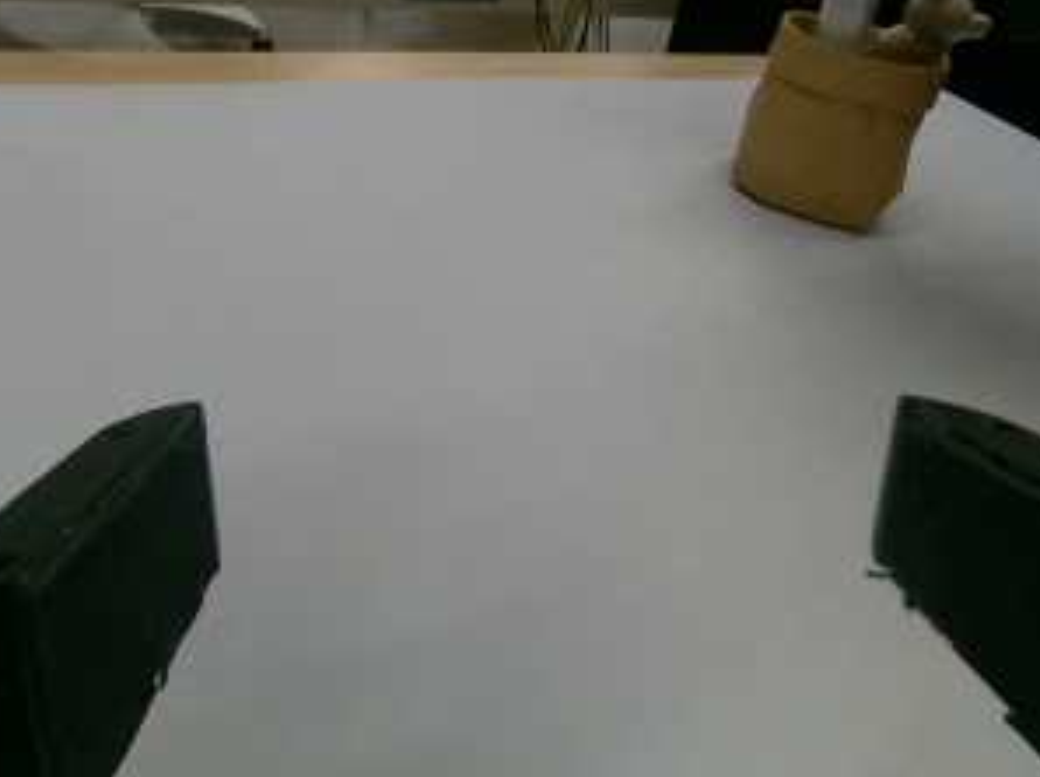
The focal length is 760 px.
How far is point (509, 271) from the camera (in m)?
0.293
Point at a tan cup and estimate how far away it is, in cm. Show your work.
Pixel: (835, 113)
Edges: (804, 213), (860, 55)
Span in the image = sqrt((860 - 804)**2 + (213 - 55)**2) = 168 px
True span ~ 7.2 cm
Distance from the camera = focal length * true span / span in the image = 760 * 7.2 / 168 = 32.6 cm
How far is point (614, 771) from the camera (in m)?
0.157
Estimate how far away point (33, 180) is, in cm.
28.5
